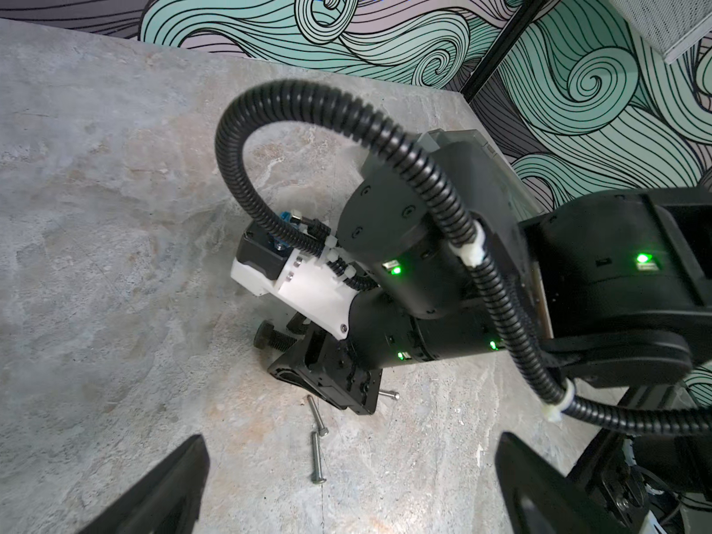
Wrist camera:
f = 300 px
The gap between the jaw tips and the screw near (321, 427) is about 0.21 m.
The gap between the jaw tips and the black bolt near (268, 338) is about 0.21 m.
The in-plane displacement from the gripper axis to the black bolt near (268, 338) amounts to 0.08 m left and 0.10 m down.
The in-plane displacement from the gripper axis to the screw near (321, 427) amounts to 0.03 m left and 0.16 m down.
